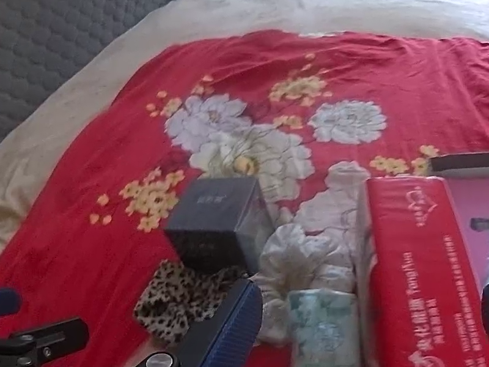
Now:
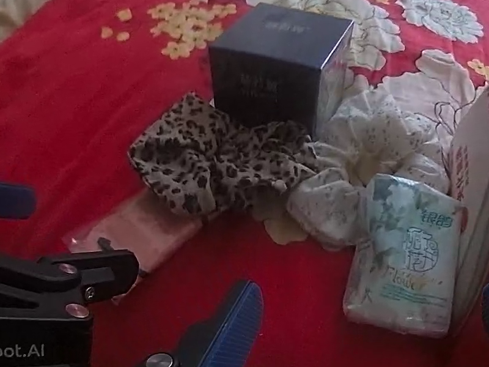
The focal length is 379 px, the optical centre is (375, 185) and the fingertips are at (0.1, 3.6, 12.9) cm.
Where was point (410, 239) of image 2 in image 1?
[320, 330]
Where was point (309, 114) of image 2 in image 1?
[242, 259]
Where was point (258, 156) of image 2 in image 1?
[215, 298]
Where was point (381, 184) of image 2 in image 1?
[294, 298]
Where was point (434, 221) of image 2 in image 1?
[337, 313]
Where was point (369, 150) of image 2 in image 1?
[291, 271]
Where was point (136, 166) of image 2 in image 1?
[140, 322]
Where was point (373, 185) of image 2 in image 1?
[289, 300]
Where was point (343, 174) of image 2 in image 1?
[275, 294]
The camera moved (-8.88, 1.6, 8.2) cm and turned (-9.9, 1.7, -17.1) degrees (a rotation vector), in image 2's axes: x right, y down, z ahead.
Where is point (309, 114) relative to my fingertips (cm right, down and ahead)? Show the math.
Same point in image 1: (242, 259)
Lens distortion: too large to triangulate
Estimated depth ~ 22.1 cm
Right of the camera = (x - centre x) * depth / focal length = (309 - 375) * 22.1 / 379 = -3.8 cm
Down from the camera = (y - centre y) * depth / focal length = (114 - 185) * 22.1 / 379 = -4.1 cm
From the fingertips = (right, down, depth) - fingertips = (-3.8, -4.1, 22.1) - (0.1, 3.6, 12.9) = (-3.9, -7.7, 9.2) cm
Between the fingers? no
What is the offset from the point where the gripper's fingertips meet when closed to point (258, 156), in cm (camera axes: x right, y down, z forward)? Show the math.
Same point in image 1: (215, 298)
Lens distortion: too large to triangulate
Estimated depth ~ 20.2 cm
Right of the camera ~ -6.5 cm
Down from the camera ~ -1.6 cm
From the fingertips = (right, down, depth) - fingertips = (-6.5, -1.6, 20.2) - (0.1, 3.6, 12.9) = (-6.6, -5.2, 7.3) cm
Between the fingers? no
